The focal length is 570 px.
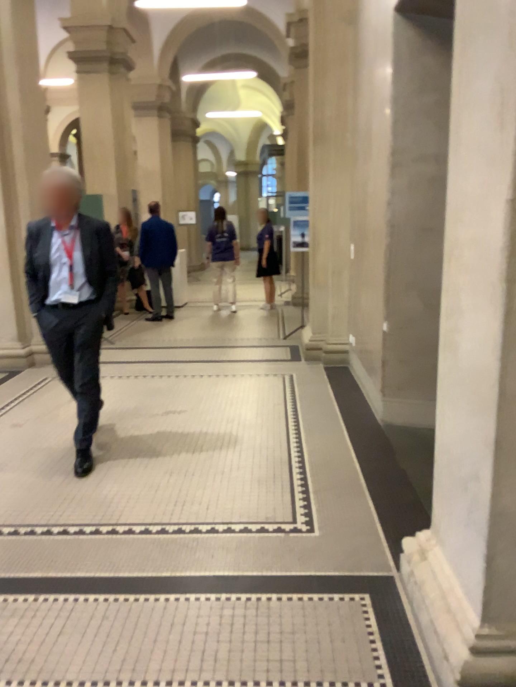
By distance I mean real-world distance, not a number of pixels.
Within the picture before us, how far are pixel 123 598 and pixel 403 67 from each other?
11.0 feet

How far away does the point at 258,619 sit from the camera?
2.08m

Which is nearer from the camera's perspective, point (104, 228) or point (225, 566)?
point (225, 566)

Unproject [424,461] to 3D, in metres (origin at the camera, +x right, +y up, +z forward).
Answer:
(1.02, -0.76, 3.44)

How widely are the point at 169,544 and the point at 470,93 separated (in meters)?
2.15

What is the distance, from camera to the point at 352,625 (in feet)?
6.68

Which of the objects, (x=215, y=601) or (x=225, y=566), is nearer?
(x=215, y=601)

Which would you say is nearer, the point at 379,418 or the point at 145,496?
the point at 145,496

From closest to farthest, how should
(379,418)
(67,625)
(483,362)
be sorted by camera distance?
(483,362) < (67,625) < (379,418)

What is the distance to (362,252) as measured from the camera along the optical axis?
402 centimetres

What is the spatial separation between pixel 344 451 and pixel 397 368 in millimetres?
763

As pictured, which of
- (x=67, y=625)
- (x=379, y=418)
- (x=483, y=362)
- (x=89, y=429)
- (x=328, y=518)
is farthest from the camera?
(x=379, y=418)

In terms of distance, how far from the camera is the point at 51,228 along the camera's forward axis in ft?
10.8

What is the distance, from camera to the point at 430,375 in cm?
398

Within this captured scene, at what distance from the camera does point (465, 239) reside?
5.66ft

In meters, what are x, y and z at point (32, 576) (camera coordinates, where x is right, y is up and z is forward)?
(-0.94, -1.01, 2.37)

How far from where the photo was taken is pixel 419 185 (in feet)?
12.2

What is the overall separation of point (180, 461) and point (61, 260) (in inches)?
55.3

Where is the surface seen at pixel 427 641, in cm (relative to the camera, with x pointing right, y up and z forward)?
(54, -97, 180)

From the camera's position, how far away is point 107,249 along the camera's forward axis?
3.43m

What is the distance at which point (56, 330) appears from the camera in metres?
3.40

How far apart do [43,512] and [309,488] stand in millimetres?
1391

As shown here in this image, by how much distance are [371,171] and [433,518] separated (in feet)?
8.45
